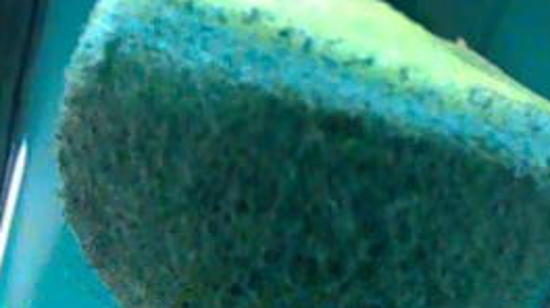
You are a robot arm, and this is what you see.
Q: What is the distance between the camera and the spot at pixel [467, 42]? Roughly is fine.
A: Roughly 19 centimeters from the viewpoint.
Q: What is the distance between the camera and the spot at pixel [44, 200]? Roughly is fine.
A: Roughly 22 centimeters from the viewpoint.
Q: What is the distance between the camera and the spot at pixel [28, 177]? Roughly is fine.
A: Roughly 22 centimeters from the viewpoint.
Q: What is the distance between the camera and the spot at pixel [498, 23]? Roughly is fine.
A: Roughly 19 centimeters from the viewpoint.
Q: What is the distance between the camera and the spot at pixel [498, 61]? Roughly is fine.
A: Roughly 19 centimeters from the viewpoint.
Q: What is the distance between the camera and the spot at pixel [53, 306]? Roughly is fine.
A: Roughly 23 centimeters from the viewpoint.
